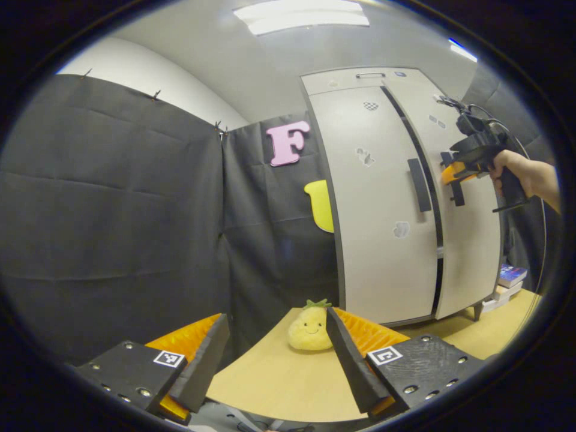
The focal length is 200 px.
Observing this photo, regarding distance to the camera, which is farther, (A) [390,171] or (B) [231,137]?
(B) [231,137]

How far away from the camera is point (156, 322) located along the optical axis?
20.76 inches

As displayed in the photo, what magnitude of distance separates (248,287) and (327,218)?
2.133 ft

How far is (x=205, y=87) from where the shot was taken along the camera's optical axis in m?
1.710

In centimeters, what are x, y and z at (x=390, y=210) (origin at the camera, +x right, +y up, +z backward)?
(25.2, 1.7, -42.2)

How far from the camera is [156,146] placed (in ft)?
2.312

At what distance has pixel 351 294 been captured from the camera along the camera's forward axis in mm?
440

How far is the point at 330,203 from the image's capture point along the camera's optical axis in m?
0.476

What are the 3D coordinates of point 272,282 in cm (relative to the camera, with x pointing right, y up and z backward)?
(-8.4, -43.4, -104.2)

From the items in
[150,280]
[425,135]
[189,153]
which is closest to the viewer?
[425,135]

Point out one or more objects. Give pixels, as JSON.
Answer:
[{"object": "table", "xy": [275, 384]}]

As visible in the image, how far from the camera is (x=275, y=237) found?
1052mm

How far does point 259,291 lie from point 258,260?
228mm

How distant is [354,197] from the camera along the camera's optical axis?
455mm

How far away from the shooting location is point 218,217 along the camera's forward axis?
1074mm

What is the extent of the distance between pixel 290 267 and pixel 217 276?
1.344 ft

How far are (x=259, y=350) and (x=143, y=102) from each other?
1.369 metres

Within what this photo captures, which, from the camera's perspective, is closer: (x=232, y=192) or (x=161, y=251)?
(x=161, y=251)
